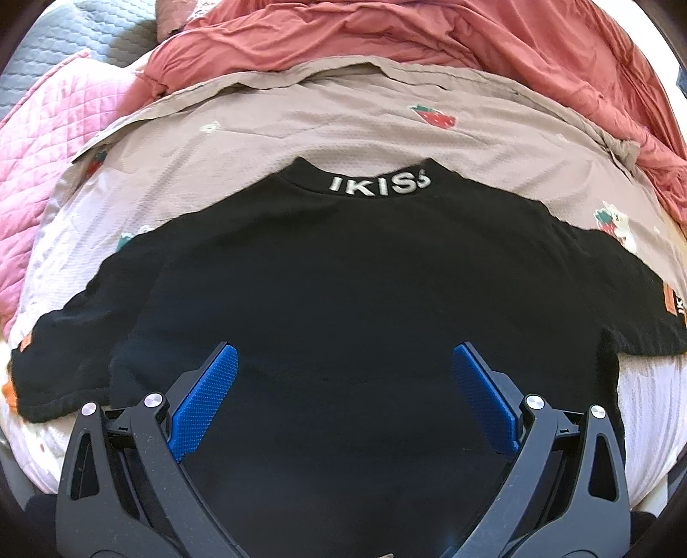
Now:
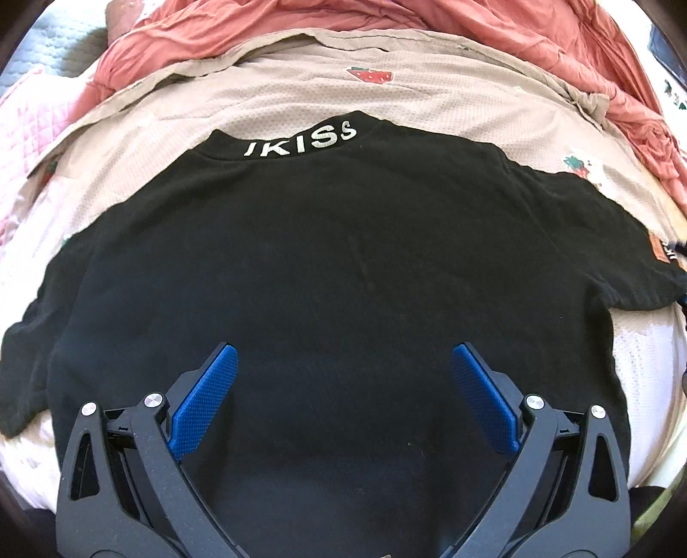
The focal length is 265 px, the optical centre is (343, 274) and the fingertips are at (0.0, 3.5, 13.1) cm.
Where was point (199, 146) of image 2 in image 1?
[284, 171]
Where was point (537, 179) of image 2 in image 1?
[573, 236]
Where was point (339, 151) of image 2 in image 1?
[416, 198]
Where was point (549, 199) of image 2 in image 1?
[581, 257]
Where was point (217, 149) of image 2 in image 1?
[302, 177]
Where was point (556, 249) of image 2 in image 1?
[583, 302]
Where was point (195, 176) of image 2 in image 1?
[283, 201]
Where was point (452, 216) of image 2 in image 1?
[507, 269]
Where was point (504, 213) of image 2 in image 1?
[545, 269]
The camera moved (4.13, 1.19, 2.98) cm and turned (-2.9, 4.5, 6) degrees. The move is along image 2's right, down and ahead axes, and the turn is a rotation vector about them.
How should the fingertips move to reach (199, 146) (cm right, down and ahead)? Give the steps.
In image 1: (284, 171)
Lens distortion: too large to triangulate
Depth by eye ~ 18.4 cm
Right of the camera ~ -12.4 cm
Down from the camera ~ -11.1 cm
From the fingertips = (right, down, depth) - fingertips = (-12.4, -11.1, 18.4) - (0.0, 3.5, 13.1) = (-12.4, -14.6, 5.3) cm
Between the fingers? no
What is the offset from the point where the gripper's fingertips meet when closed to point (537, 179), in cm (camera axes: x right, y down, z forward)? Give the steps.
In image 1: (573, 236)
Lens distortion: too large to triangulate
Depth by eye ~ 18.0 cm
Right of the camera ~ 17.5 cm
Down from the camera ~ -8.6 cm
From the fingertips = (right, down, depth) - fingertips = (17.5, -8.6, 18.0) - (0.0, 3.5, 13.1) = (17.5, -12.1, 4.9) cm
Between the fingers? no
